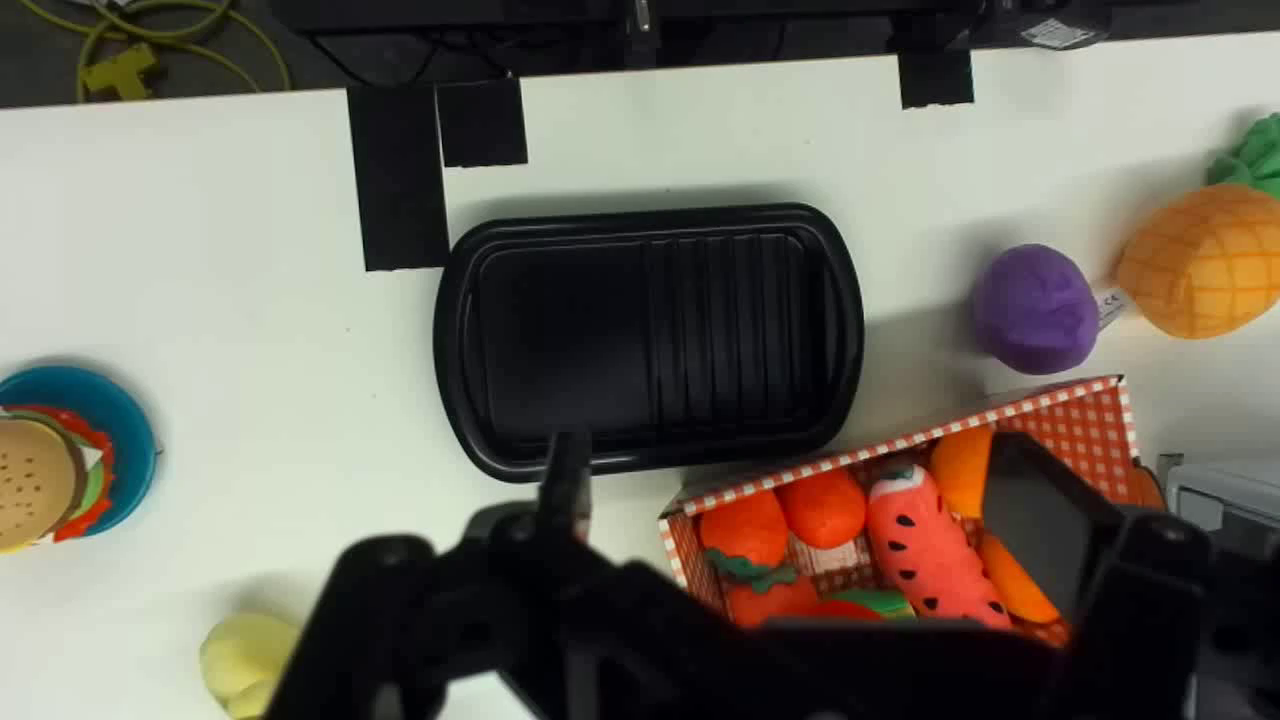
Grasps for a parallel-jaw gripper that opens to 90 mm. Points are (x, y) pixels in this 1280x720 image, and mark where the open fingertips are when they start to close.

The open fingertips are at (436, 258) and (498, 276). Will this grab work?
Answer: Yes

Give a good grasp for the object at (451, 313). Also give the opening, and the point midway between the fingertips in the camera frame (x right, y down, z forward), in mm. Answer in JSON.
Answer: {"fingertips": [[612, 281], [629, 176]], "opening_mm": 65, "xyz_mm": [-14, -81, 451]}

